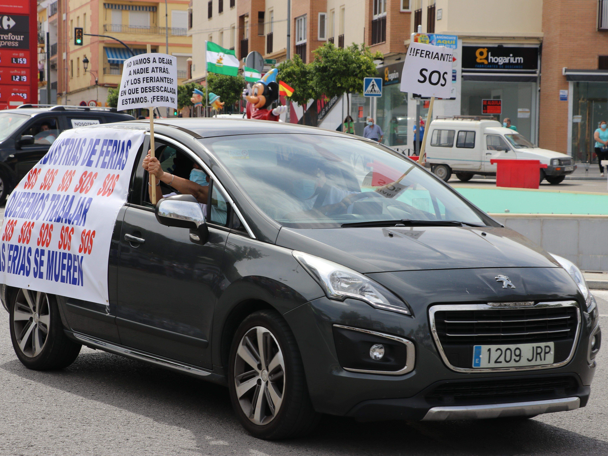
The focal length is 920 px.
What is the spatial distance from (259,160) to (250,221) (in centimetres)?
58

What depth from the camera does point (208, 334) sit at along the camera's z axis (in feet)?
15.4

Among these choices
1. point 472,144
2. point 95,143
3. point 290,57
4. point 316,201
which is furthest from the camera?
point 290,57

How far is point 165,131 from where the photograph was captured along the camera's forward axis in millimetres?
5551

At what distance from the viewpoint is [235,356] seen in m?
4.54

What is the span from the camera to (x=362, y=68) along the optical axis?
37351 millimetres

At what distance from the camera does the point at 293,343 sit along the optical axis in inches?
166

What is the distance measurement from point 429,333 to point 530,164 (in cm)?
1505

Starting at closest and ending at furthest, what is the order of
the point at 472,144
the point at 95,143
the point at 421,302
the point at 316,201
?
the point at 421,302 → the point at 316,201 → the point at 95,143 → the point at 472,144

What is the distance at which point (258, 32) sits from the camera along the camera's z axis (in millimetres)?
56278

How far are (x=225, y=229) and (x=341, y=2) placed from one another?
41.7 m

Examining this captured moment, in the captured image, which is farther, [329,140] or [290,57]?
[290,57]

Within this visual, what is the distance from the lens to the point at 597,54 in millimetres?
34505

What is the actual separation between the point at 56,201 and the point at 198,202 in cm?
149

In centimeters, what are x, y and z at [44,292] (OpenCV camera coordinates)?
(-170, 43, 599)

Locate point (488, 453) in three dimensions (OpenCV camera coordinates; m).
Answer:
(0.89, 1.08, 4.41)

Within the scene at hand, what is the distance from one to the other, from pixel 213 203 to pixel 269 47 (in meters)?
50.8

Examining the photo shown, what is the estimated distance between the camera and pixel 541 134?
35573 millimetres

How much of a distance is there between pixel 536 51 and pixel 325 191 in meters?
32.4

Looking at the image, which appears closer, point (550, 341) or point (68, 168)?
point (550, 341)

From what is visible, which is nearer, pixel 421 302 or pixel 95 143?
pixel 421 302

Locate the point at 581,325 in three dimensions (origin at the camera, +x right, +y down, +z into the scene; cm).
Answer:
(131, 46, 436)

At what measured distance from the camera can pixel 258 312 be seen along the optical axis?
14.4 ft
